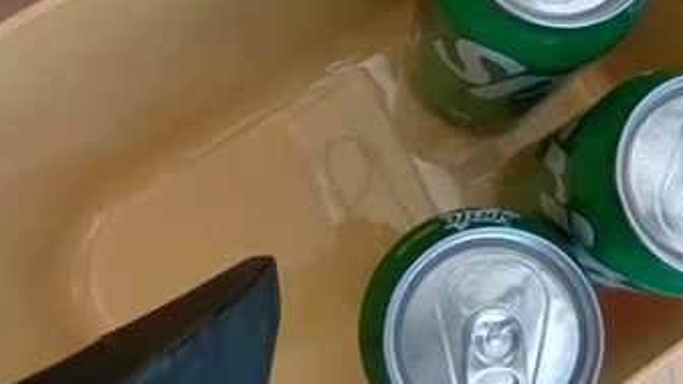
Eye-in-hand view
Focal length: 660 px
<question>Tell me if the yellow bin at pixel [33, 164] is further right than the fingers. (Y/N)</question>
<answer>N</answer>
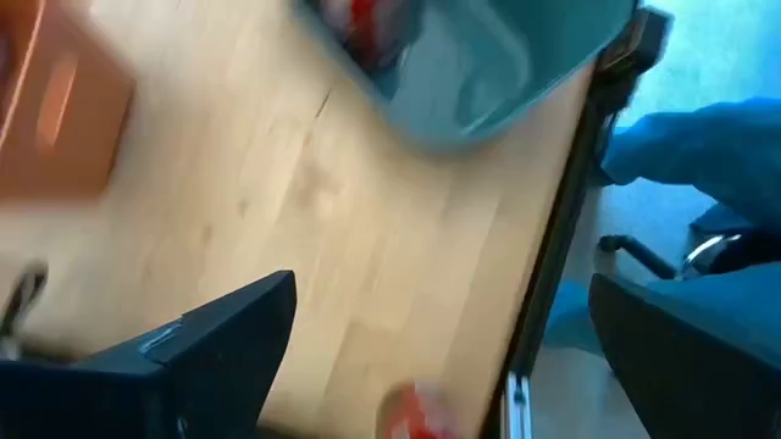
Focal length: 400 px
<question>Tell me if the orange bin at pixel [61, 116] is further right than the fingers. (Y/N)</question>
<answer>N</answer>
